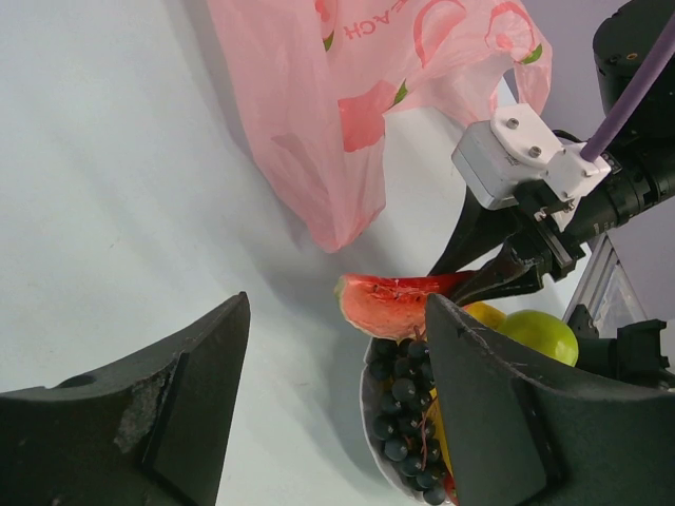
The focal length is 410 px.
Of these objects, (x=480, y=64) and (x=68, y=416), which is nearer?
(x=68, y=416)

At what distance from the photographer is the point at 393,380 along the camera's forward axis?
1.099 feet

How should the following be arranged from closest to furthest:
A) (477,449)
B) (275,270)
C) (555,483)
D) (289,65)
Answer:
(555,483) → (477,449) → (289,65) → (275,270)

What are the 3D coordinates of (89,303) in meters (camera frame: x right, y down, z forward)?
(-0.168, 0.031, 0.272)

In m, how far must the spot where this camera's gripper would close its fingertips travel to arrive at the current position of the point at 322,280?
0.237

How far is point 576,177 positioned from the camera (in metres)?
0.190

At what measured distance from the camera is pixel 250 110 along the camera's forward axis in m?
0.334

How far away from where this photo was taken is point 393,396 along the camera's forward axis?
1.034 feet

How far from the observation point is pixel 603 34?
208 mm

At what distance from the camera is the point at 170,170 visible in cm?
32.0

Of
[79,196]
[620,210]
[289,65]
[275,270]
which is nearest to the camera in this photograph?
[620,210]

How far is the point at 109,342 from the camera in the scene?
27.4 cm

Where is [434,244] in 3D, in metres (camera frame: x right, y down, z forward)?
(0.110, -0.014, 0.490)

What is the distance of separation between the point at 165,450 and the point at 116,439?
0.020 metres

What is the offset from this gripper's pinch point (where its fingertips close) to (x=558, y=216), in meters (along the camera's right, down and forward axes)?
(0.123, -0.040, 0.079)

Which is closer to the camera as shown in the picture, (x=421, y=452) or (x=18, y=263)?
(x=18, y=263)

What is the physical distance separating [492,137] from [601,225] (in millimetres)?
109

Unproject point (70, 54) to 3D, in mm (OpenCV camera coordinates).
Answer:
(-195, -145, 293)

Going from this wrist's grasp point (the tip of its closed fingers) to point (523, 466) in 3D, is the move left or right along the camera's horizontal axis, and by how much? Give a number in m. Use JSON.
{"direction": "right", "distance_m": 0.034}

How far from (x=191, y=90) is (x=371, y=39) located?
170 millimetres

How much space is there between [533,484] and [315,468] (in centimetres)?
31.4

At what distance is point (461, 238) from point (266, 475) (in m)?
0.237

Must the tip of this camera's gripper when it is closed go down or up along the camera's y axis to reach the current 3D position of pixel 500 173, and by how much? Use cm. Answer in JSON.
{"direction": "up", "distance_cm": 5.8}

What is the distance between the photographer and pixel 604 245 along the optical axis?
79.0 cm

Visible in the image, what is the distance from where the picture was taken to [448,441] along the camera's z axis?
12.1cm

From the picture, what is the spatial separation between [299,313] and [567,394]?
0.311 m

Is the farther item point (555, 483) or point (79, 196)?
point (79, 196)
